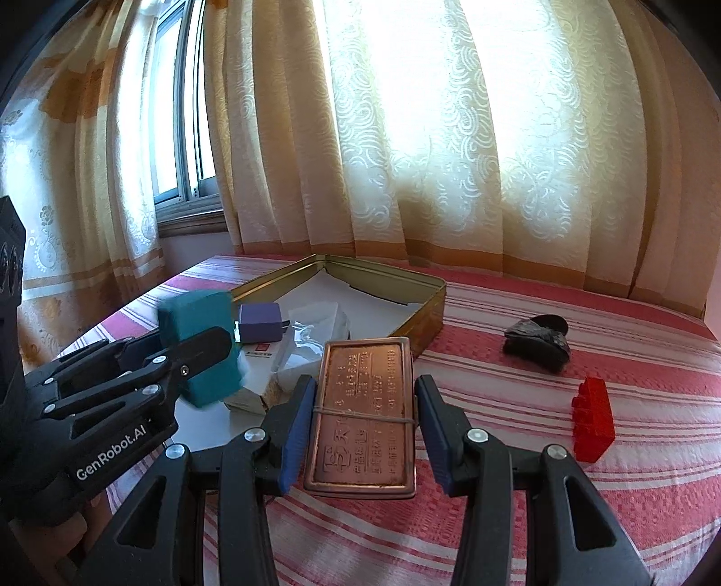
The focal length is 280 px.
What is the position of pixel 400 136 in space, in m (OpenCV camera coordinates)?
(0.061, -0.289, 0.390)

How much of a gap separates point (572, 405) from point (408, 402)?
0.176 meters

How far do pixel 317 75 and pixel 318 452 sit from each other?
49.4 centimetres

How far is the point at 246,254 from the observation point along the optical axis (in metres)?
0.601

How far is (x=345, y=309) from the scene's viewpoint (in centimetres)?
33.2

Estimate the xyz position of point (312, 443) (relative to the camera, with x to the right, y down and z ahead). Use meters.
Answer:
(-0.020, 0.053, 0.100)

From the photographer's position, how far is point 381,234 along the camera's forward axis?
449 mm

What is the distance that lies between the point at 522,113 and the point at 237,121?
0.500m

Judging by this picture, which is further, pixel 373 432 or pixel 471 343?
pixel 471 343

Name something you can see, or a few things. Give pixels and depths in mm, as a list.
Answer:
- copper-coloured flat tin [365,415]: 105 mm
- teal block [197,312]: 128 mm
- gold tin [428,307]: 247 mm

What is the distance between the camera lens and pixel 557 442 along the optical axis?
0.152 metres

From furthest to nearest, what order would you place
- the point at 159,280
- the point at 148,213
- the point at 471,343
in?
the point at 159,280 → the point at 148,213 → the point at 471,343

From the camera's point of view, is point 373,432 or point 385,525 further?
point 385,525

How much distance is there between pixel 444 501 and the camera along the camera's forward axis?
0.435ft

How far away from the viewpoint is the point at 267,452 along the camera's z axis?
7.3 centimetres

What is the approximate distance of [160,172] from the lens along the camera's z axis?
93.5 cm

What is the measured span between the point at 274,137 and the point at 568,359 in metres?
0.544

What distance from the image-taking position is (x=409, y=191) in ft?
1.418
